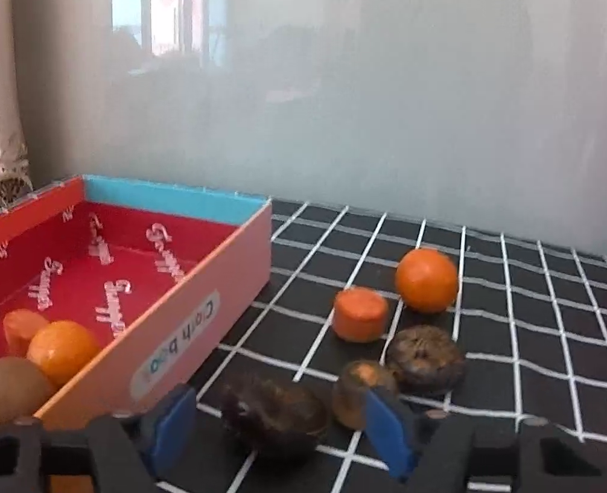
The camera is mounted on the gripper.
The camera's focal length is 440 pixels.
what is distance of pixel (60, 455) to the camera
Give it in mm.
73 mm

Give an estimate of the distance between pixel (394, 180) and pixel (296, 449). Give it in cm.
34.7 cm

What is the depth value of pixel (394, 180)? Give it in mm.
458 mm

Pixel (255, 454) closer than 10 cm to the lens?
no

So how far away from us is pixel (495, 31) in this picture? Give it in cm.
36.8 cm

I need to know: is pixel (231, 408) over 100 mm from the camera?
yes

